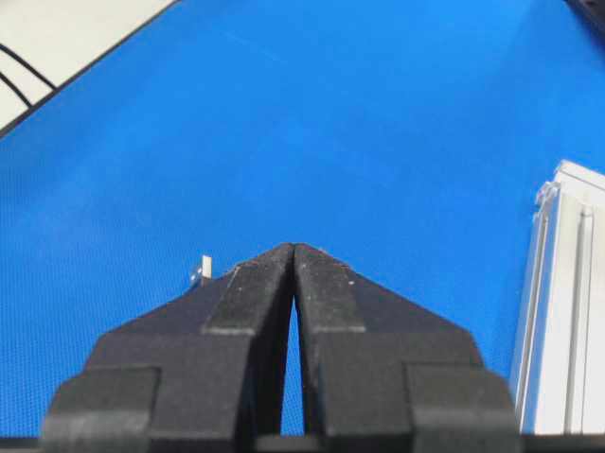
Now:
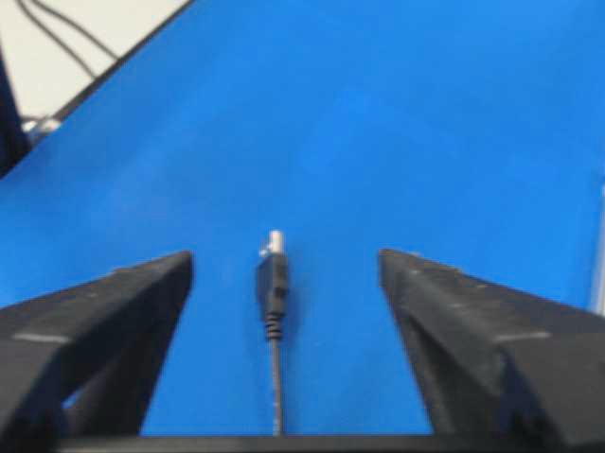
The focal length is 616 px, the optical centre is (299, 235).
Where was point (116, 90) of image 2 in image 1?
[58, 111]
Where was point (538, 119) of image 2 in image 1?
[476, 144]
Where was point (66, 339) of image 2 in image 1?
on the gripper
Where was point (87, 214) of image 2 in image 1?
[21, 231]
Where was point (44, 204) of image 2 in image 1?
out of view
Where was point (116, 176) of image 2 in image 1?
[53, 194]
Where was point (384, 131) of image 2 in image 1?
[326, 154]
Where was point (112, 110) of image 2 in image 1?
[52, 130]
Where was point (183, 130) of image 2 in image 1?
[124, 150]
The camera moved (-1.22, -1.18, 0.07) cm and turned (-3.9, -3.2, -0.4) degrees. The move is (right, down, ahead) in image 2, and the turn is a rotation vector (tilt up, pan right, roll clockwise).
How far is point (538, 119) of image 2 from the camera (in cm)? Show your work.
Same point in image 1: (476, 144)
Lens distortion: small
With the camera's turn undone = (476, 144) rotated by (3.9, 3.2, 0.4) degrees = (517, 100)
Shift in x = 517 − 538 = -21 px
Pixels from centre = 517 − 299 = 218 px
Depth = (focal length × move right − pixels from centre × move ahead) / shift = (616 × (-1.22) − 218 × 0.07) / (-21) = (-751.52 − 15.26) / (-21) = -766.78 / (-21) = 36.5 cm
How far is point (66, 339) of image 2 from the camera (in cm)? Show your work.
Same point in image 1: it moves with the camera, so can't triangulate
Depth by eye ≈ 8.3 cm
